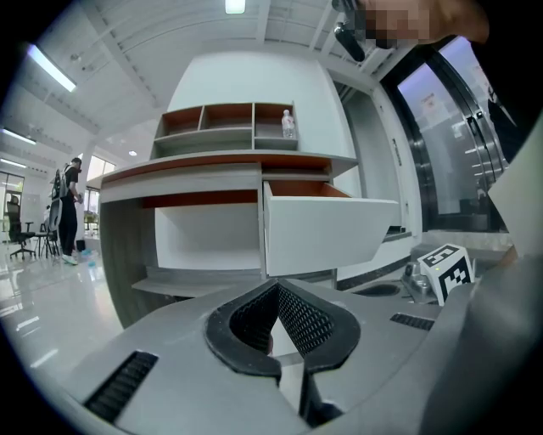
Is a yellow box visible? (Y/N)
N
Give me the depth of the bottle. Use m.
0.636 meters
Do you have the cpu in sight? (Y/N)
N
